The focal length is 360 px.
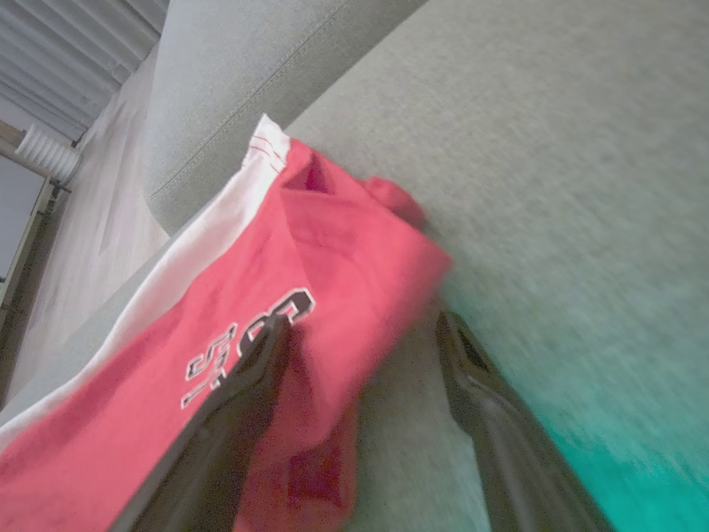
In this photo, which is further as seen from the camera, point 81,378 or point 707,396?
point 81,378

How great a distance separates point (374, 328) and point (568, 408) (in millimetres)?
47

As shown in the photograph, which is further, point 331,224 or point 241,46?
point 241,46

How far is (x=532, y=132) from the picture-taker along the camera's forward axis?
0.11 m

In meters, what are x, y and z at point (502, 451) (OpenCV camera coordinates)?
(0.028, 0.035, 0.065)

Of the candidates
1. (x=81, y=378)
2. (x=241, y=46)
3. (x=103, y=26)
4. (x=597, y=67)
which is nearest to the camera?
(x=597, y=67)

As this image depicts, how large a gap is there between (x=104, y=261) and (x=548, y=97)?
179.9 centimetres

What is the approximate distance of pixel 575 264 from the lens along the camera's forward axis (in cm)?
8.7

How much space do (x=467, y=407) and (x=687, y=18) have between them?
4.88 inches

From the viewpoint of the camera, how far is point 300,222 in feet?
0.40

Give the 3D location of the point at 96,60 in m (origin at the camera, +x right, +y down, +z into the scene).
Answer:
(-2.069, -1.644, 2.994)

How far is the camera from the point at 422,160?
0.14m

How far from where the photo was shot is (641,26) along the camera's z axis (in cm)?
10.8

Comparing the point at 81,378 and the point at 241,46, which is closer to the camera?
the point at 81,378

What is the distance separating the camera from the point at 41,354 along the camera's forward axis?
1561 millimetres

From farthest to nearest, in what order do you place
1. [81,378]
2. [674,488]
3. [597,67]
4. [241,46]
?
[241,46], [81,378], [597,67], [674,488]

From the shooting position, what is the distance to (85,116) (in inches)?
128.02

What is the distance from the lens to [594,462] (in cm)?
6.8

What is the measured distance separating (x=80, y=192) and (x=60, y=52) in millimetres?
1395

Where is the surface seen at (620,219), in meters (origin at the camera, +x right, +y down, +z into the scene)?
(0.063, -0.011, 0.086)

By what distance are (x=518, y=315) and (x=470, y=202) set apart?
0.131 ft

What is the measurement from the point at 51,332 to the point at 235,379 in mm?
2031

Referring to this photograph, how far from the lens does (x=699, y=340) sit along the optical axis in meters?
0.07
